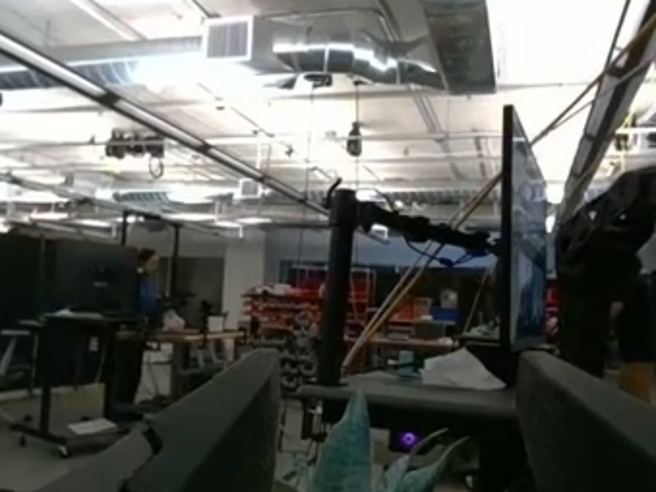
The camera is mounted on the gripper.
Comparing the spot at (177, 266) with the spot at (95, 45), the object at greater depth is the spot at (177, 266).
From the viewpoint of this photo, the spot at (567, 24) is 3.59 metres away.
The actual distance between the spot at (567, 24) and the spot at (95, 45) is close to 2.86 metres.
